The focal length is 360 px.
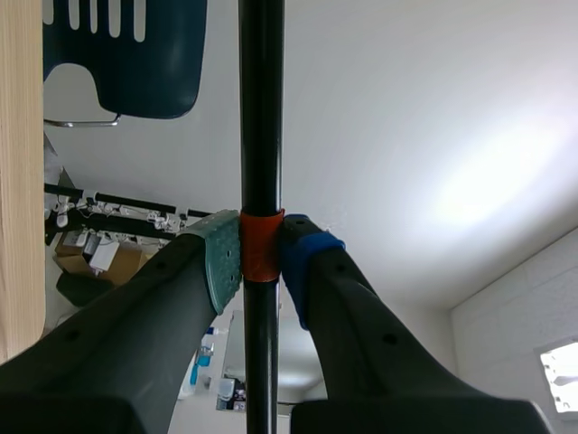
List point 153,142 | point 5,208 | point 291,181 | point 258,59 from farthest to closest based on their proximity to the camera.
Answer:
point 291,181 → point 153,142 → point 5,208 → point 258,59

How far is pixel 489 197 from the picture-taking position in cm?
147.6

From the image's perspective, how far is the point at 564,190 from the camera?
1391 millimetres

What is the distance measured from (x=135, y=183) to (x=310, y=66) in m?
1.019

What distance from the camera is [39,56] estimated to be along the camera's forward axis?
15.63 inches

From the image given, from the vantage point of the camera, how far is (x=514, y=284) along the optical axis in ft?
6.168

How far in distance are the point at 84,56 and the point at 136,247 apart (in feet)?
4.230

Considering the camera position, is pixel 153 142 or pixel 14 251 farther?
pixel 153 142

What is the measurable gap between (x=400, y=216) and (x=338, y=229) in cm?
32.0

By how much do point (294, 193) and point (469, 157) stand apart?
0.719m

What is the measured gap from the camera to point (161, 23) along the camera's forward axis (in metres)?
0.770

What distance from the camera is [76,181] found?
1673mm

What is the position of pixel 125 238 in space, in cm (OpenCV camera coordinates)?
(-84.5, 11.6, 176.3)

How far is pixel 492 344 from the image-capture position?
201.1 cm

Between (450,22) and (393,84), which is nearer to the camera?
(450,22)

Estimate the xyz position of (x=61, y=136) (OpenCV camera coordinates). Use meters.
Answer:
(-0.949, -0.318, 1.423)

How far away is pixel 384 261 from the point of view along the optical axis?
2.032 meters

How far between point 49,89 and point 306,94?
88.8cm

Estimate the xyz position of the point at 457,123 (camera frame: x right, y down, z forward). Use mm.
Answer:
(553, -311, 1193)

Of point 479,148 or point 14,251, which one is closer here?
point 14,251

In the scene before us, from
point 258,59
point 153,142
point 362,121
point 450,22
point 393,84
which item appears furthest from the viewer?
point 153,142

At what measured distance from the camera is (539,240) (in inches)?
66.03

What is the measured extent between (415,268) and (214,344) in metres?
1.327
